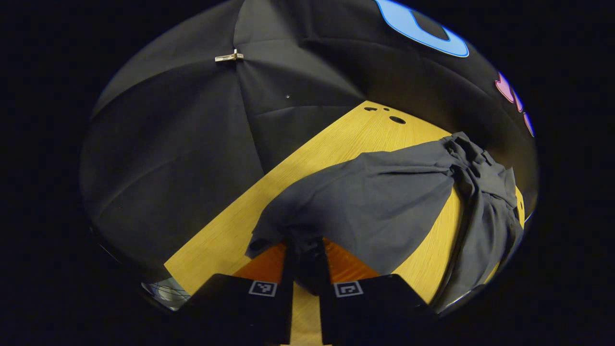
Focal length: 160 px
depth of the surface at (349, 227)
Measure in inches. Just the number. 6.0
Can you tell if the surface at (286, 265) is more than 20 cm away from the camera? No.
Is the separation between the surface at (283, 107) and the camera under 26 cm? No.
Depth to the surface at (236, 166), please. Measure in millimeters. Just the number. 552
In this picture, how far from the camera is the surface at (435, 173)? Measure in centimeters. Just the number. 20.5
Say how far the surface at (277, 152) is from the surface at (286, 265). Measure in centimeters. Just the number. 57.0
